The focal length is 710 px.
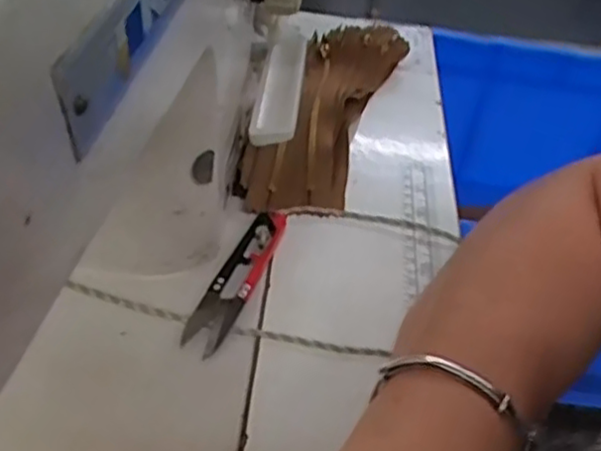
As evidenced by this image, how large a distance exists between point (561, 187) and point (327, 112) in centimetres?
18.6

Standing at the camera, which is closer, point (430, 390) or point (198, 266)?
point (430, 390)

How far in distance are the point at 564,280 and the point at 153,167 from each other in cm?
19.4

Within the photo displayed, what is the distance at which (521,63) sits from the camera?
2.555ft

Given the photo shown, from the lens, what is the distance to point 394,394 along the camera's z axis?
0.887 ft

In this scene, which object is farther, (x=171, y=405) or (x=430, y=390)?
(x=171, y=405)

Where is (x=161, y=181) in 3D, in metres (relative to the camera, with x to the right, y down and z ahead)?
(-0.067, -0.021, 0.344)

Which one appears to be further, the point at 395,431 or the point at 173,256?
the point at 173,256

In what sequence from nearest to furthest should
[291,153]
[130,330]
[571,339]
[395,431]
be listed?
1. [395,431]
2. [571,339]
3. [130,330]
4. [291,153]

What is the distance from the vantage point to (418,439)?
248mm

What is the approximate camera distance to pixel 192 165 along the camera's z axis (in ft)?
1.11

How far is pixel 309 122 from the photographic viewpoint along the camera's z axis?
0.47m

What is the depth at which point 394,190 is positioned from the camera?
0.45 m

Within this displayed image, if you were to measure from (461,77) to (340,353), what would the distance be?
0.58m

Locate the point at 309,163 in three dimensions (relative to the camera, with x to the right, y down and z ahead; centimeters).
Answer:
(0.6, -3.9, 44.6)

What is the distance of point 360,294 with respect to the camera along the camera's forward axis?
0.39 m

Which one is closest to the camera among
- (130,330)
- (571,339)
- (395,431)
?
(395,431)

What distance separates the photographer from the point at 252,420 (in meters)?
0.32

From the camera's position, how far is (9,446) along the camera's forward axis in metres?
0.29

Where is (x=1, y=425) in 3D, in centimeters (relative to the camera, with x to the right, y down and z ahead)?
(-12.6, 8.4, 29.9)

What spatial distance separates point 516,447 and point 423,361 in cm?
4.5

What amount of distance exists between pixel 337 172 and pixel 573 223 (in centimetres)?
16.3

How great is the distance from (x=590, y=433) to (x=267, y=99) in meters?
0.59
